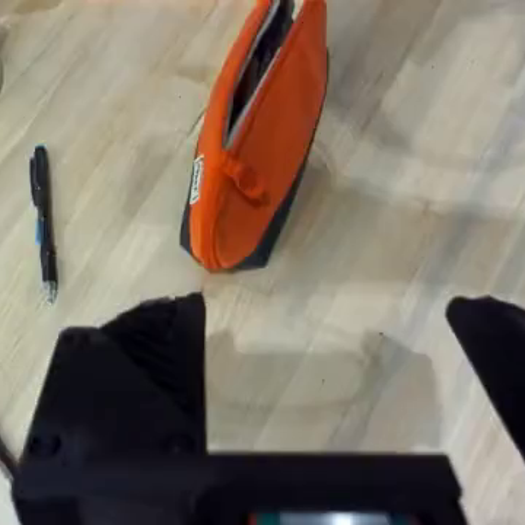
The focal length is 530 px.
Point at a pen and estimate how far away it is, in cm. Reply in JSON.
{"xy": [40, 180], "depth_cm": 47.2}
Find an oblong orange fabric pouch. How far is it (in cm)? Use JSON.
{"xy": [270, 88], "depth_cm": 36.9}
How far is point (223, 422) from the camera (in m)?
0.413
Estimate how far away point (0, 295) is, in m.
0.458
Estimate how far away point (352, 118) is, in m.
0.464
